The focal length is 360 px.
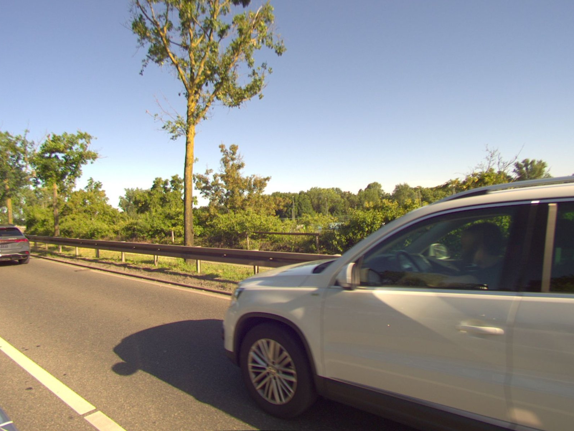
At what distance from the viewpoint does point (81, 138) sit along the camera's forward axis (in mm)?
17755

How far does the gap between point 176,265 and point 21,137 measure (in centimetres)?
2203

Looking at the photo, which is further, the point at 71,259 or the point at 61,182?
the point at 61,182

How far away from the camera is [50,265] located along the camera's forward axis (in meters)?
11.5

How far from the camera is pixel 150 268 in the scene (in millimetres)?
9478

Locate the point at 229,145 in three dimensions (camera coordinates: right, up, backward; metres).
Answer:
(-3.03, 3.42, -17.71)

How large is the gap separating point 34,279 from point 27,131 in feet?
70.1

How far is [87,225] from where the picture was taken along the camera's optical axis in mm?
25047

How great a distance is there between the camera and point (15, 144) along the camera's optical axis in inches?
963

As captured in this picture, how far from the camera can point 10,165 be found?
25141mm

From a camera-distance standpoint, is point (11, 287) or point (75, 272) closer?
point (11, 287)

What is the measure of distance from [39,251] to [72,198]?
80.9 ft

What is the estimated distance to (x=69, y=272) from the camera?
32.8 ft

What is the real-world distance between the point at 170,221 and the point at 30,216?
3608 centimetres

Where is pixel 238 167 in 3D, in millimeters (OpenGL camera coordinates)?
(-2671, 2441, -18483)

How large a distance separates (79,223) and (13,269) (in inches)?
646

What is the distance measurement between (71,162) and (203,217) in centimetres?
707

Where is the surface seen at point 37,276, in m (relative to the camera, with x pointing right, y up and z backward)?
(-6.89, -1.62, -9.27)

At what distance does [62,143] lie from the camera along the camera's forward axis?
18662 millimetres

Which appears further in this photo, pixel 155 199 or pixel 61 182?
pixel 155 199

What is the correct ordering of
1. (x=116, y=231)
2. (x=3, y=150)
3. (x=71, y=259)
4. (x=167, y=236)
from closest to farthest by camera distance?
(x=71, y=259)
(x=167, y=236)
(x=116, y=231)
(x=3, y=150)

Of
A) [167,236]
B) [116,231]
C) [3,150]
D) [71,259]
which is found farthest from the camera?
[3,150]

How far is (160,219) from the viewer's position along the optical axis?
59.2 ft
